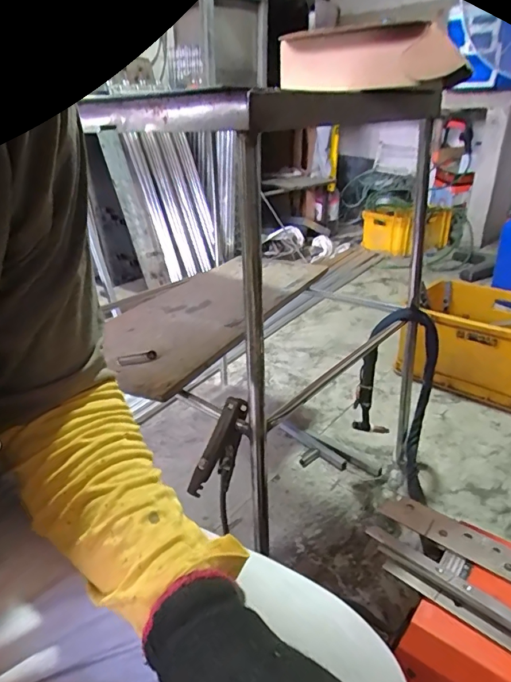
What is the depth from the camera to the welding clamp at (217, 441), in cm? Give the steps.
Edges: (237, 397), (197, 497)
Actual span parallel to the image plane: about 16.3 cm
Span in the image = sqrt((237 - 197)^2 + (497 - 397)^2) = 108 px
Focal length: about 460 px
Depth = focal length * actual span / span in the image = 460 * 16.3 / 108 = 69.4 cm
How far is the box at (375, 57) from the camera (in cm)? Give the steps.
Edges: (280, 66), (465, 58)
Actual span parallel to the image plane: about 25.0 cm
Span in the image = sqrt((465 - 280)^2 + (66 - 58)^2) = 185 px
Depth = focal length * actual span / span in the image = 460 * 25.0 / 185 = 62.2 cm
